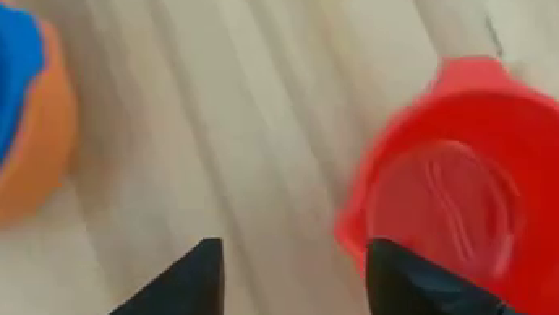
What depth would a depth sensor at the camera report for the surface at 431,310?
The camera is separated from the surface at 431,310 by 8 centimetres.
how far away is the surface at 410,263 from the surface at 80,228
Between the surface at 80,228 and the surface at 410,263, the distance is 14 centimetres.
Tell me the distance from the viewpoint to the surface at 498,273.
The depth of the surface at 498,273 is 19 centimetres.
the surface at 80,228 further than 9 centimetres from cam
yes
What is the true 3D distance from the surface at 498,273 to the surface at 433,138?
Going straight from the surface at 498,273 to the surface at 433,138 covers 5 centimetres.
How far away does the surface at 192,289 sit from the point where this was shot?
Seen from the camera, the surface at 192,289 lies at a depth of 8 centimetres.
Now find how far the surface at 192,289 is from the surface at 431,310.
The distance separating the surface at 431,310 and the surface at 192,289 is roughly 4 centimetres.
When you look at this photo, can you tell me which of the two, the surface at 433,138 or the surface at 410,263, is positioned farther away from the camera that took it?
Checking the surface at 433,138 against the surface at 410,263, the farther from the camera turns out to be the surface at 433,138.
